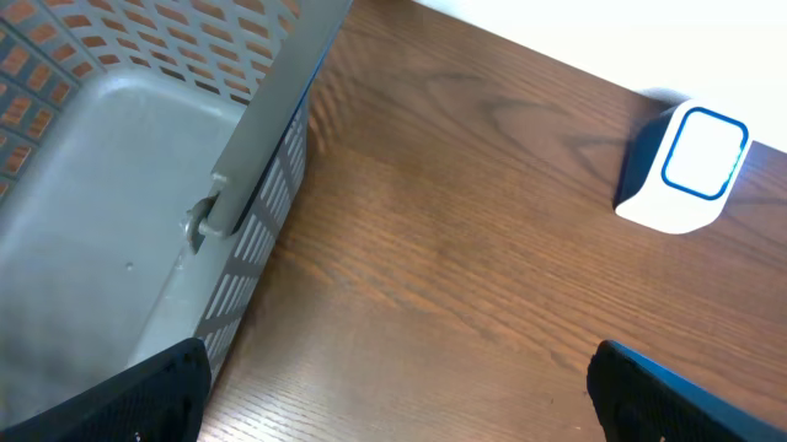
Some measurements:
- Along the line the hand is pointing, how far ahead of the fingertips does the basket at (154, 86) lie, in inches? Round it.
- Approximately 14 in.
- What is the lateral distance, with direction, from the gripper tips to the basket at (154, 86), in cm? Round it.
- 25 cm left.
